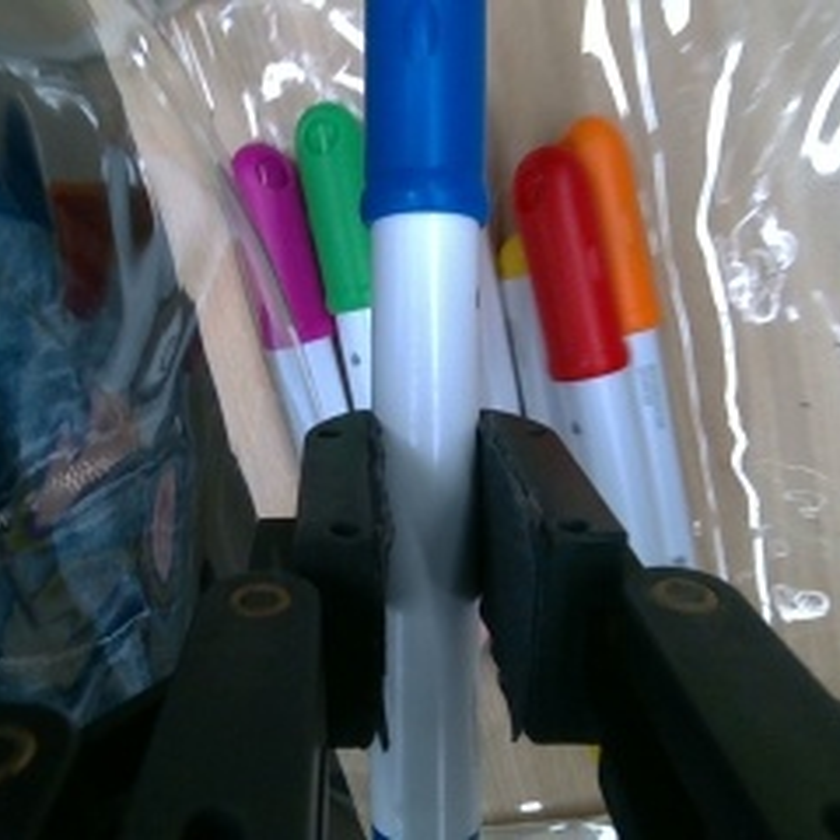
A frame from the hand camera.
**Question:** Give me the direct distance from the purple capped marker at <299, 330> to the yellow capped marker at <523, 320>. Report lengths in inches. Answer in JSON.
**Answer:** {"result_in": 2.0}

